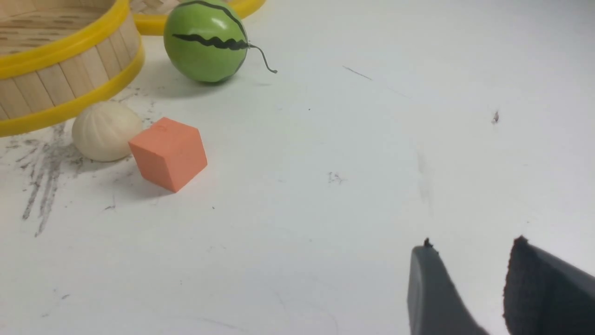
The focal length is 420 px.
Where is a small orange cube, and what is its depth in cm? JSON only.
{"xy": [166, 147], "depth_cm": 29.4}
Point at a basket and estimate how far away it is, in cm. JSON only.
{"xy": [73, 52], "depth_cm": 36.0}
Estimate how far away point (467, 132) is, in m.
0.342
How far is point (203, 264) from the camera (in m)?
0.263
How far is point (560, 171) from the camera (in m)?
0.305
